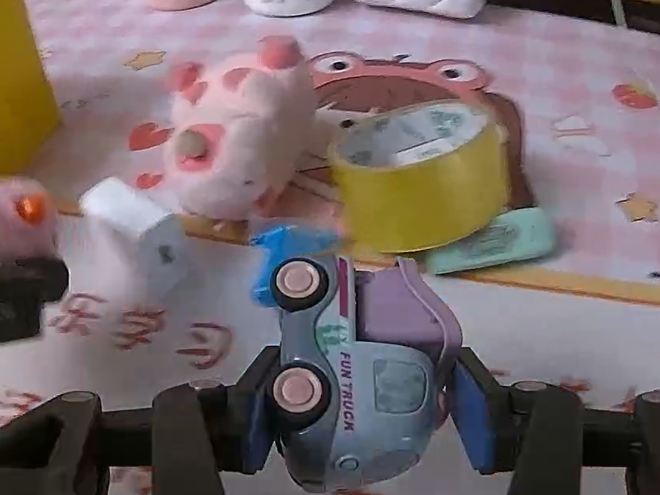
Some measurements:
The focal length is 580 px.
### To bring the mint card to the pink plush pig, is the motion to the right or to the left in the image?
left

### Consider the pink plush pig. Is the yellow tape roll to its right or its left in the image?
right

### Say whether the white charger appears up or down from the pink plush pig in the image.
down

